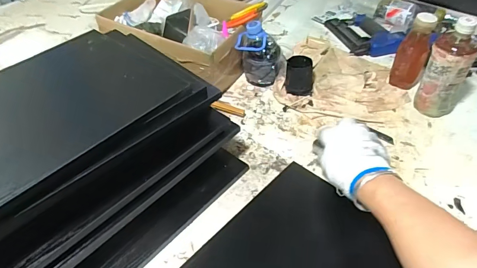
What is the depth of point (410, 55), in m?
0.707
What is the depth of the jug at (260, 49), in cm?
77.1
